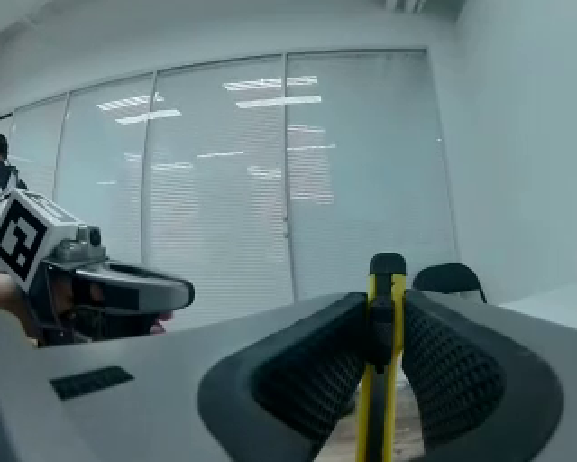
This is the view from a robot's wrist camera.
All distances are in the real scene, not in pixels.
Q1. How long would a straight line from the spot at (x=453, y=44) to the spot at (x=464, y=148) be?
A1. ~0.93 metres

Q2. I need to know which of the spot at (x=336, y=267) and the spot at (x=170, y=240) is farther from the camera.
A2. The spot at (x=170, y=240)

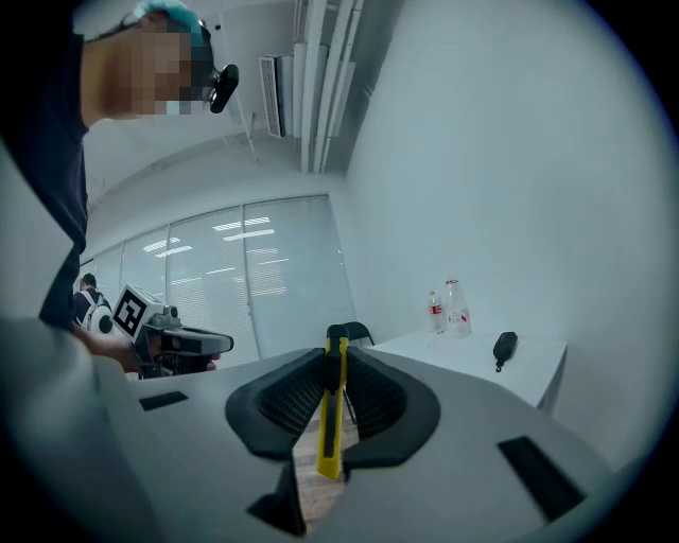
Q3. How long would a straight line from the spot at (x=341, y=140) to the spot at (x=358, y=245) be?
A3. ~1.67 metres

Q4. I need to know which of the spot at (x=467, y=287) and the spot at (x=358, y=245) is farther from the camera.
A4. The spot at (x=358, y=245)

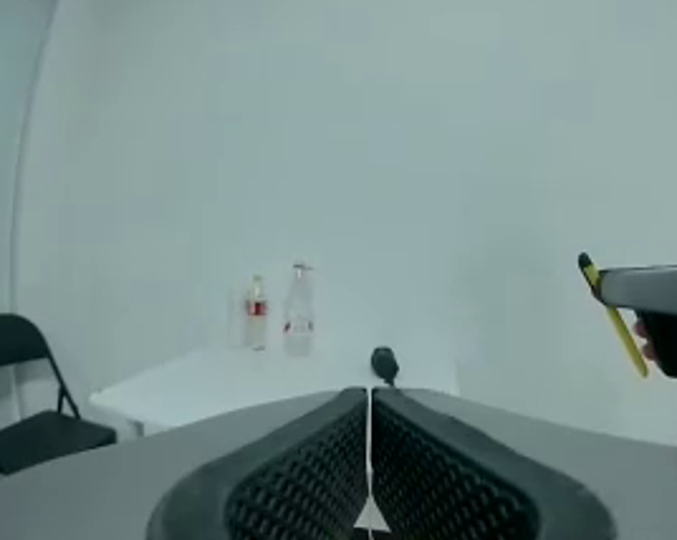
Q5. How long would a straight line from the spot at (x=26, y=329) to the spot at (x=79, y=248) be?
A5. ~0.41 metres

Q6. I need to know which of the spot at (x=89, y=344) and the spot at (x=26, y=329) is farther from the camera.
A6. The spot at (x=89, y=344)

